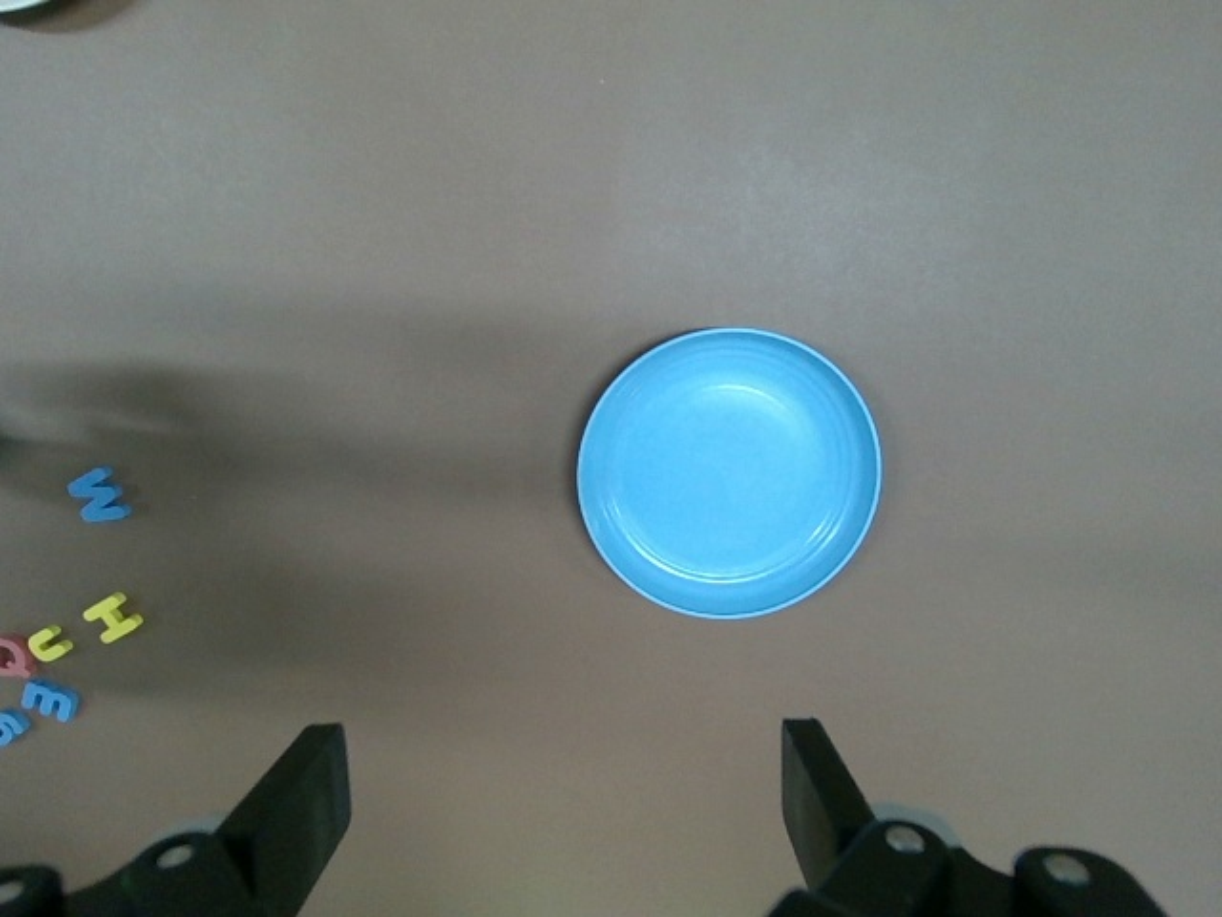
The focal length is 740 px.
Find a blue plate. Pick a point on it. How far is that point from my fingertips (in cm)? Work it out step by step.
Where the fingertips would meet: at (566, 730), depth ≈ 16.4 cm
Blue plate: at (732, 457), depth ≈ 49.7 cm
Ahead = object depth - fingertip depth = 49.7 - 16.4 = 33.3 cm
Right of the fingertips ≈ 8.9 cm
Down from the fingertips ≈ -6.3 cm
Total distance = sqrt(ahead^2 + right^2 + down^2) = sqrt(33.3^2 + 8.9^2 + (-6.3)^2) = 35.0 cm
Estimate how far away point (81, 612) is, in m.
0.550
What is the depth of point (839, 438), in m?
0.486
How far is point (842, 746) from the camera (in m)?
0.555
